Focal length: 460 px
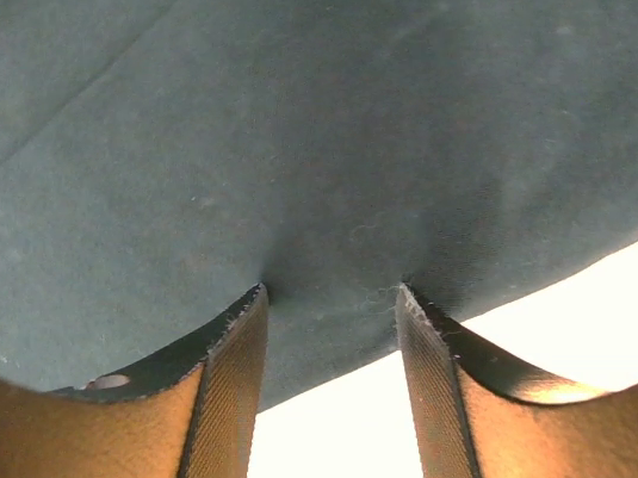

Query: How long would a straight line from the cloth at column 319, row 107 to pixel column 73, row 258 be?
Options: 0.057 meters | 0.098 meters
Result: 0.098 meters
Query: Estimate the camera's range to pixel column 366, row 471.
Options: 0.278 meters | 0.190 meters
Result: 0.190 meters
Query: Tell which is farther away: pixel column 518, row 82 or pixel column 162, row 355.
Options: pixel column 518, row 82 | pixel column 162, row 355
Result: pixel column 518, row 82
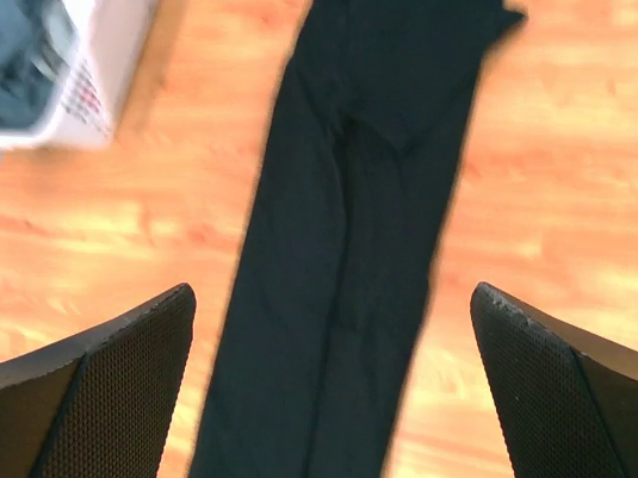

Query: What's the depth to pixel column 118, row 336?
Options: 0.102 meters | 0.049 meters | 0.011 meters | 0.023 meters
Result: 0.102 meters
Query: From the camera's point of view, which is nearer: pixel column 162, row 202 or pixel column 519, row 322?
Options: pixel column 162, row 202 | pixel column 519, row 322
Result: pixel column 519, row 322
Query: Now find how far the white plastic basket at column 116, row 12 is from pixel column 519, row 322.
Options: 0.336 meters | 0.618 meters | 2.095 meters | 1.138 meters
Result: 0.618 meters
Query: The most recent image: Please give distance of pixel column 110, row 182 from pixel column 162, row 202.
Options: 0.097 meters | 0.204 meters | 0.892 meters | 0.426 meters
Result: 0.097 meters
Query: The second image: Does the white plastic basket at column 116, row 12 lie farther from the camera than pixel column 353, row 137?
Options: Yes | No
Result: Yes
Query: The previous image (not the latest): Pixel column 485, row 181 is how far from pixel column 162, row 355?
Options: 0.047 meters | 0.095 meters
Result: 0.095 meters
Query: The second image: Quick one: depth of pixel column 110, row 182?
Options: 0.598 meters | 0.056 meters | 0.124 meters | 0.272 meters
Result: 0.598 meters
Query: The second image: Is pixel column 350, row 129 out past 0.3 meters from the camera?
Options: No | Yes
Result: Yes
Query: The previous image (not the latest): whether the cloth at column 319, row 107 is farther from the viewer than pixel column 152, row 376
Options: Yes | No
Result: Yes
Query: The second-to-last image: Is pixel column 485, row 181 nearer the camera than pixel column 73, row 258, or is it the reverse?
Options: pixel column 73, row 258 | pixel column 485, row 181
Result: pixel column 485, row 181
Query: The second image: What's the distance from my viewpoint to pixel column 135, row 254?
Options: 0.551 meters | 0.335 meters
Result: 0.551 meters
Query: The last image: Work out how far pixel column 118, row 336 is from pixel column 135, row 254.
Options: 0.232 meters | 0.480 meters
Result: 0.480 meters
